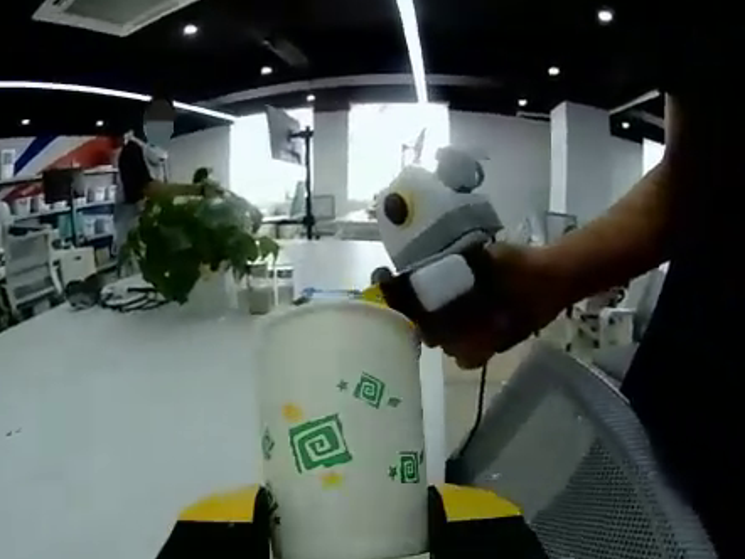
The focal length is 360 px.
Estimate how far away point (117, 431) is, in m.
0.40
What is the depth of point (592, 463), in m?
0.21
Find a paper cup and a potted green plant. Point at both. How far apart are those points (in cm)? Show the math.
Paper cup: pixel (341, 388), depth ≈ 10.2 cm
Potted green plant: pixel (187, 241), depth ≈ 70.9 cm
Difference in the image plane ≈ 38.8 cm
Depth difference = 70.9 − 10.2 = 60.7 cm
Straight-line distance = √(difference in the image plane² + depth difference²) = √(38.8² + 60.7²) = 72.0 cm
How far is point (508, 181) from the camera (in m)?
4.83
